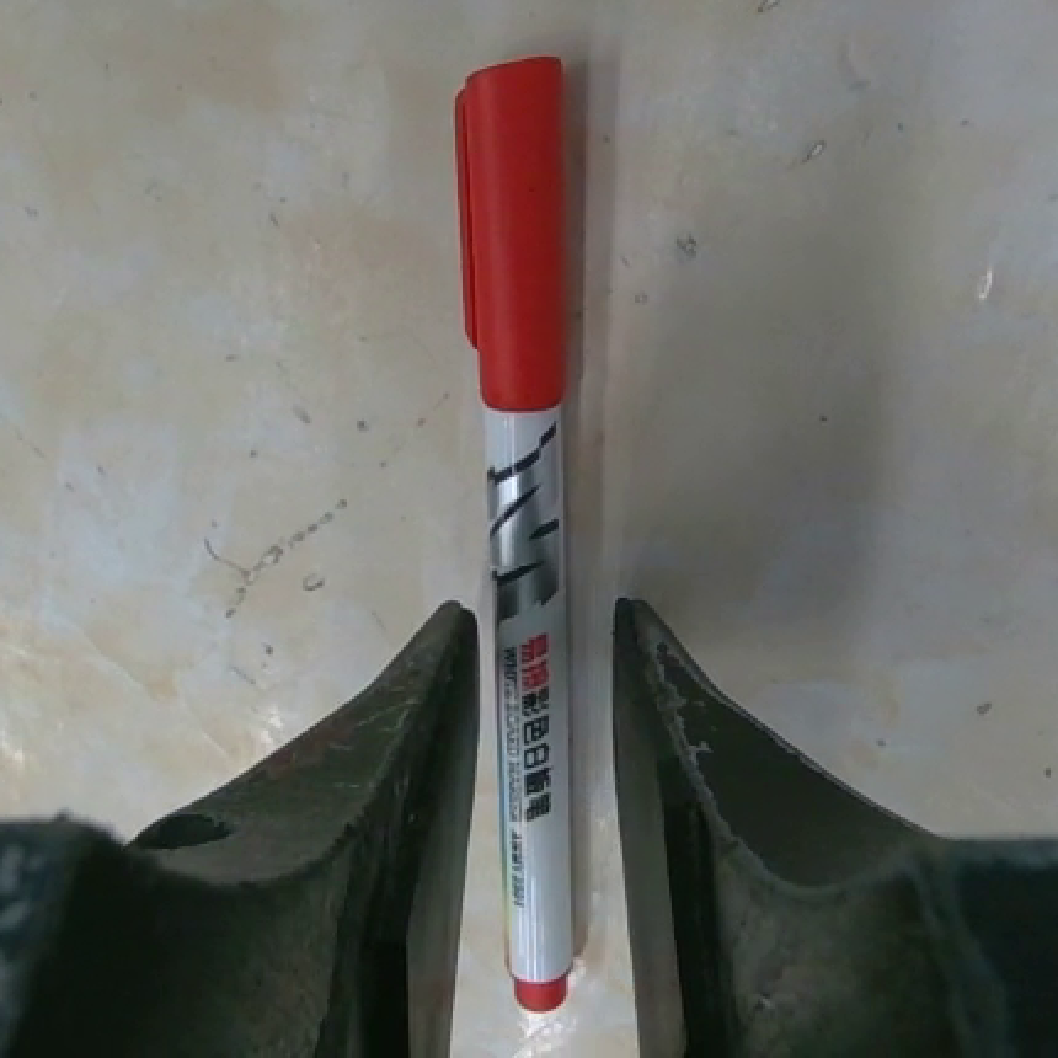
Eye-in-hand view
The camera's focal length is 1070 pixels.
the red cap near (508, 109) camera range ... 12.3 centimetres.
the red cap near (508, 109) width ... 1.2 centimetres.
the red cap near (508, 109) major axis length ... 4.1 centimetres.
